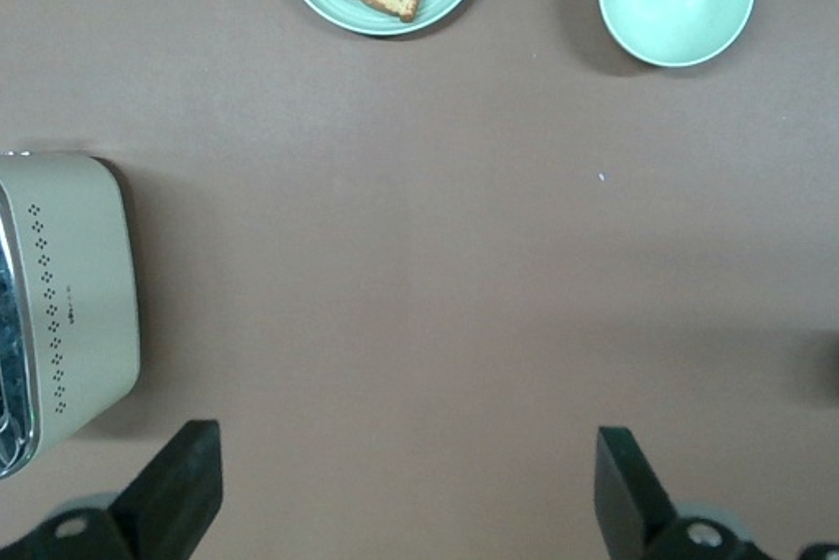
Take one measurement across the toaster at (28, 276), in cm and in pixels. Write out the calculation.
True size ~ 24.8 cm
Opposite edges: (28, 152), (28, 462)
Size in pixels = 462 - 152 = 310 px
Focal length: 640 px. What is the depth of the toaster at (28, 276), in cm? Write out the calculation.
Distance = focal length * true size / size in pixels = 640 * 24.8 / 310 = 51.2 cm
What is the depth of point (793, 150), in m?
0.612
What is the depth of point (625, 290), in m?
0.630
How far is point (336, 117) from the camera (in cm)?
62.2
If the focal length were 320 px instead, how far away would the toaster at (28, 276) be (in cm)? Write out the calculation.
Distance = focal length * true size / size in pixels = 320 * 24.8 / 310 = 25.6 cm
